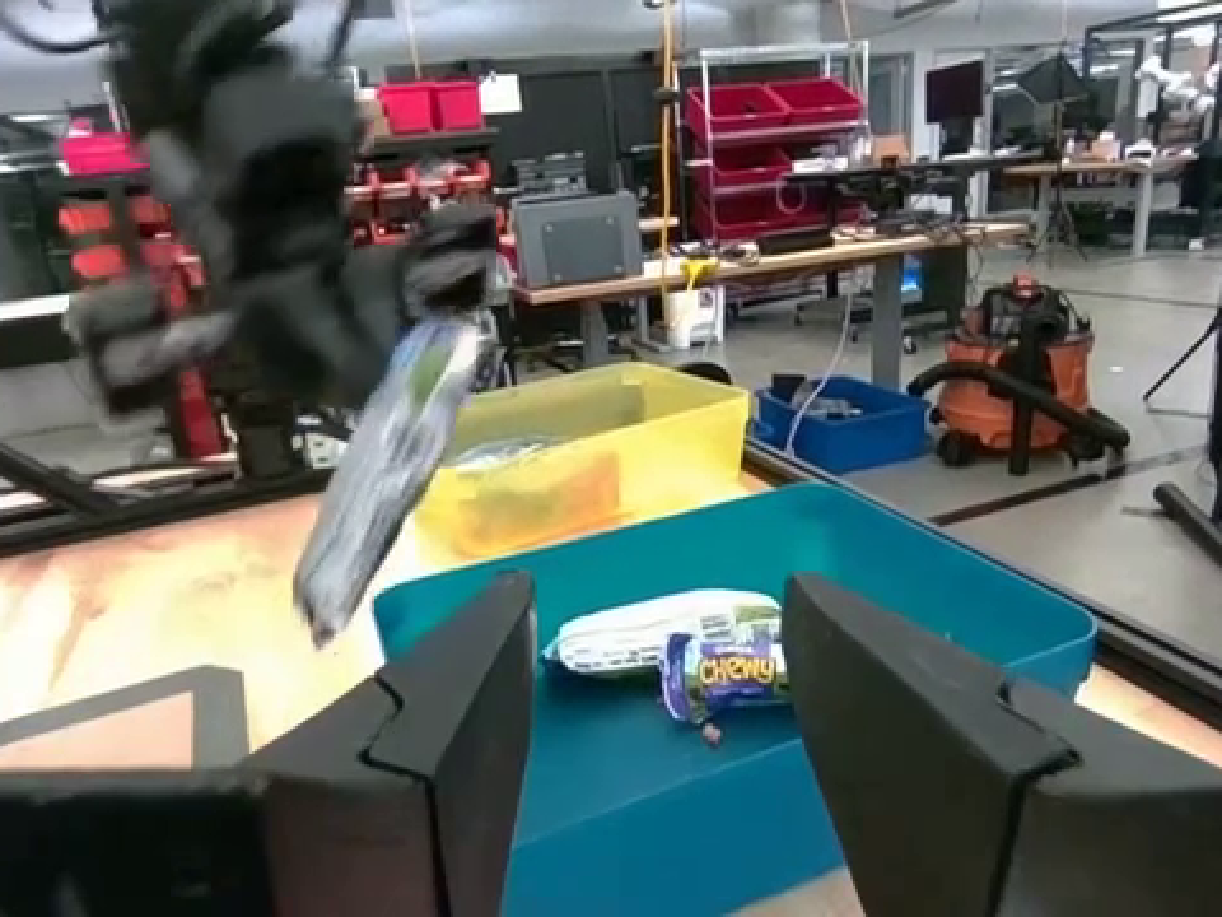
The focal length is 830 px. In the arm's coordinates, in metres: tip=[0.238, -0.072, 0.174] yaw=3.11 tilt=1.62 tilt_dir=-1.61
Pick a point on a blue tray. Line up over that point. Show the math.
Blue tray: pixel (670, 826)
Going straight down, the gripper lands: below the image
Offset right in the image: about 0.003 m
Offset up in the image: about 0.117 m
Image right, in the arm's axes = (cos(yaw), sin(yaw)) = (cos(3.11), sin(3.11)) = (-1.000, 0.032)
Image up, in the arm's axes = (-sin(yaw), cos(yaw)) = (-0.032, -1.000)
Move = offset right * image right + offset up * image up = 0.003 * (-1.000, 0.032) + 0.117 * (-0.032, -1.000) = (-0.007, -0.117) m
Goal = tip + move = (0.238, -0.072) + (-0.007, -0.117) = (0.231, -0.189) m
Length of the move = sqrt((-0.007)^2 + (-0.117)^2) = 0.117 m
Lined up before moving (within 0.02 m)? 0.117 >= 0.02, so no
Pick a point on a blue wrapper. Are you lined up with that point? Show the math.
Blue wrapper: pixel (721, 676)
Going straight down, the gripper lands: below the image
Offset right in the image: about 0.037 m
Offset up in the image: about 0.233 m
Image right, in the arm's axes = (cos(yaw), sin(yaw)) = (cos(3.11), sin(3.11)) = (-1.000, 0.032)
Image up, in the arm's axes = (-sin(yaw), cos(yaw)) = (-0.032, -1.000)
Move = offset right * image right + offset up * image up = 0.037 * (-1.000, 0.032) + 0.233 * (-0.032, -1.000) = (-0.044, -0.232) m
Goal = tip + move = (0.238, -0.072) + (-0.044, -0.232) = (0.194, -0.304) m
Length of the move = sqrt((-0.044)^2 + (-0.232)^2) = 0.236 m
Lined up (within 0.02 m)? 0.236 >= 0.02, so no
